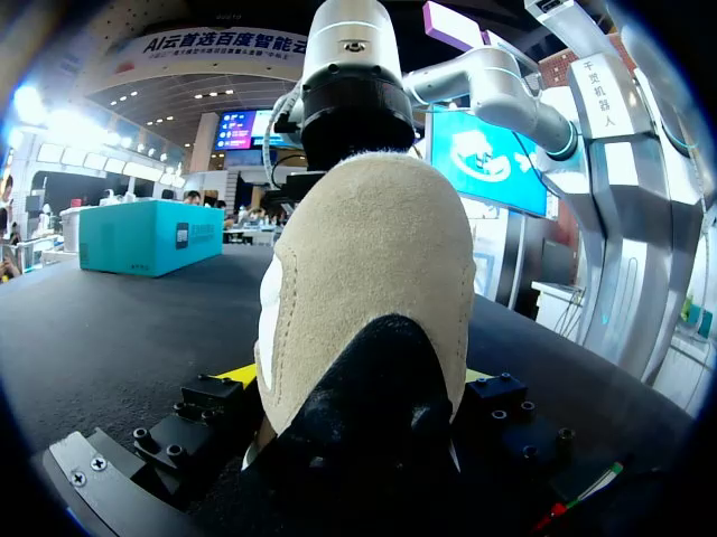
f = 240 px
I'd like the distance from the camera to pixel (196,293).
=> 28.1 cm
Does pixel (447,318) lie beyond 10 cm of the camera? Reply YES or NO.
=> NO
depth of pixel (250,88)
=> 466.7 cm
